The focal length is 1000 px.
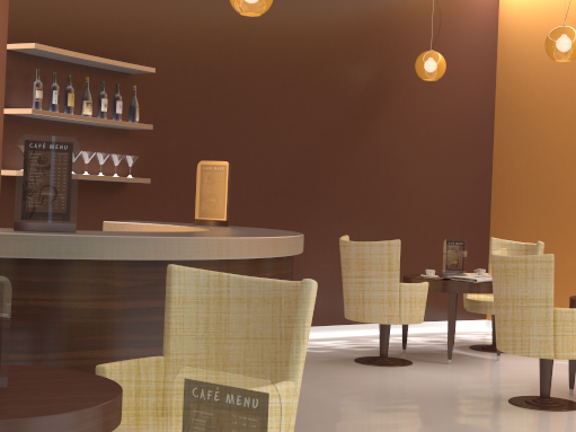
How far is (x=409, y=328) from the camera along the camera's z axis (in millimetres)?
10303

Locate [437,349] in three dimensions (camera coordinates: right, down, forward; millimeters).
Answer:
(1361, 1205, 9038)

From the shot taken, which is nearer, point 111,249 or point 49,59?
point 111,249

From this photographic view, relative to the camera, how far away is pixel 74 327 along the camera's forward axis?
4.21 meters

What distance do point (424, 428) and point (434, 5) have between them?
5.63 meters

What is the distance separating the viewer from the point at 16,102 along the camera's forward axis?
7055mm

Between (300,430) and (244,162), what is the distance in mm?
3757

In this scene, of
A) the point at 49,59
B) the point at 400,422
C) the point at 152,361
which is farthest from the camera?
the point at 49,59

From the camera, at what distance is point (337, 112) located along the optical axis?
378 inches

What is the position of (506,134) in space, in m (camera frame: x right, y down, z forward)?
(2.31, -0.86, 10.46)

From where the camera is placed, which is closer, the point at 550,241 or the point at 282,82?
the point at 282,82

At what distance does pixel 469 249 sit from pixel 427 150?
3.88 feet

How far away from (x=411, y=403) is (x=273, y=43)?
3.95 meters

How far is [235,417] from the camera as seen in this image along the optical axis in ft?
4.87

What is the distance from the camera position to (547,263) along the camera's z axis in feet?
20.4

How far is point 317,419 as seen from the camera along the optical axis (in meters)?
5.93

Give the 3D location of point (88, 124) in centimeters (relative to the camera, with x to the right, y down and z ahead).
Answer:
(-151, -70, 766)

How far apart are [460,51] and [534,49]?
773mm

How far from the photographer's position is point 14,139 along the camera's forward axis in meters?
7.06

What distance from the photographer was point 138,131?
810 cm

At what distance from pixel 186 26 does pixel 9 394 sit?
5882 mm

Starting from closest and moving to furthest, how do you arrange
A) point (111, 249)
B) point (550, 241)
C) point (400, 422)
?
point (111, 249), point (400, 422), point (550, 241)

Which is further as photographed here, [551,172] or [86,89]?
[551,172]
